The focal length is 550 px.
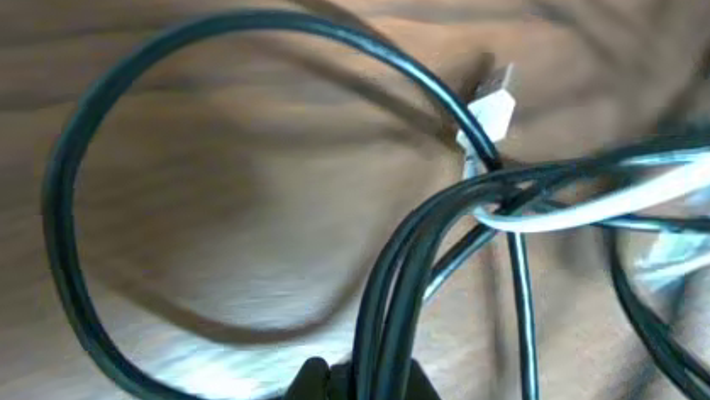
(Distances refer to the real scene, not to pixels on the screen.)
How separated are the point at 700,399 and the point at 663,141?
0.093m

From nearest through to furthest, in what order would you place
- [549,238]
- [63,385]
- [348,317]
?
[63,385] → [348,317] → [549,238]

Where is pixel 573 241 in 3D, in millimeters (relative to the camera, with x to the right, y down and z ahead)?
(71, 14, 179)

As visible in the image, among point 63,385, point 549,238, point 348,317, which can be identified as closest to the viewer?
point 63,385

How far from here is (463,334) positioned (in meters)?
0.165

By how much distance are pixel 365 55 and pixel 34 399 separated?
0.119 metres

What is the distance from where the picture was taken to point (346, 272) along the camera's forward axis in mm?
152

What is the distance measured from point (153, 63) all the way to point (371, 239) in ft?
0.240

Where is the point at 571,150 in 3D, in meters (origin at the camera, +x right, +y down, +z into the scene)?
(0.071, -0.016, 0.179)

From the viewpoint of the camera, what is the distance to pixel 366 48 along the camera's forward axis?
0.152m

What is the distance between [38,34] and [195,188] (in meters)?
0.050

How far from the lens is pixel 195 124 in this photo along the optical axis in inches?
5.48

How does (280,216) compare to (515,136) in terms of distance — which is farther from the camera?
(515,136)

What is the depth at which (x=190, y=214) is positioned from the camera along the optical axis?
0.455 feet

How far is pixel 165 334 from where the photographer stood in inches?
5.37

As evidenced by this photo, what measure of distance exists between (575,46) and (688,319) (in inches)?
4.20

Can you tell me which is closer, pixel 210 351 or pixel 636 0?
pixel 210 351

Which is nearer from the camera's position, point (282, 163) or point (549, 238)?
point (282, 163)

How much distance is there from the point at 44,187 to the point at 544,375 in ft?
0.499

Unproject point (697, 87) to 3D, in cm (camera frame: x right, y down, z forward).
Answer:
(12.6, -4.1, 19.9)

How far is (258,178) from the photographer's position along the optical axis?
0.144 meters

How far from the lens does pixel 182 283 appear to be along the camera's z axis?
13.8cm

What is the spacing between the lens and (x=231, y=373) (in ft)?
0.464
